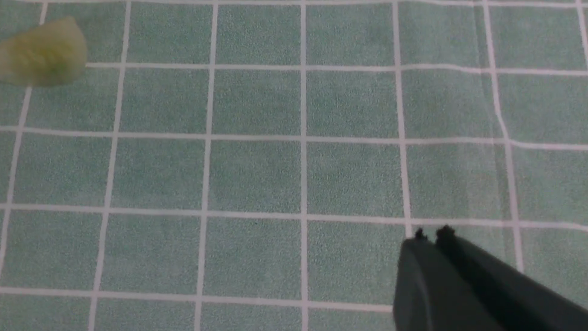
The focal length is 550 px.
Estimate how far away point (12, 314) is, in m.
0.260
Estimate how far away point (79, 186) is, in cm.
27.8
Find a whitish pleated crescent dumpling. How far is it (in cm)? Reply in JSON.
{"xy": [38, 58], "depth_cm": 28.3}
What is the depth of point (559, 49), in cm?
28.4
